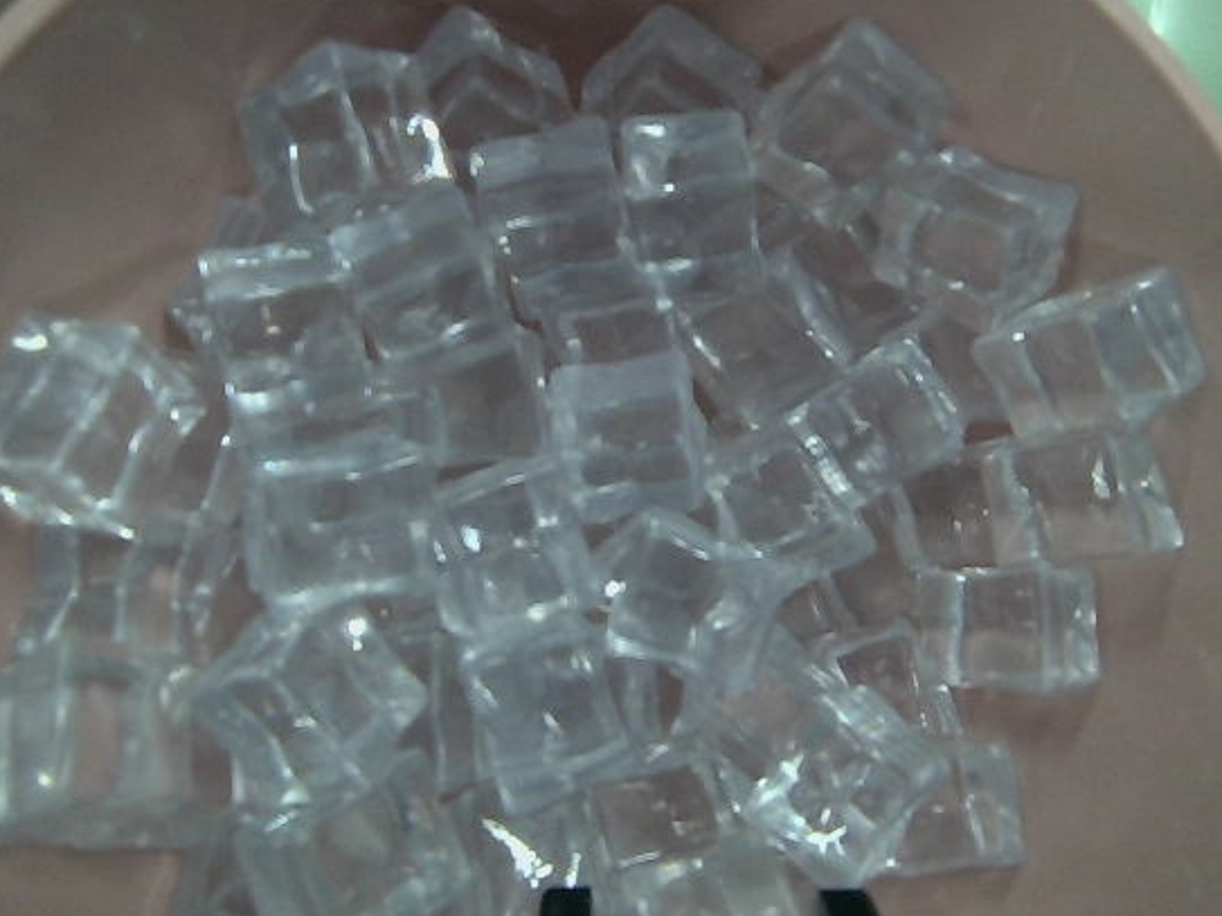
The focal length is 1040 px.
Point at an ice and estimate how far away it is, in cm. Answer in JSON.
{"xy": [1101, 356], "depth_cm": 16.1}
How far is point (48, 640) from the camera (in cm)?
14.7
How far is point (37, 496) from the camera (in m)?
0.142
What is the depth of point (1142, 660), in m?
0.173
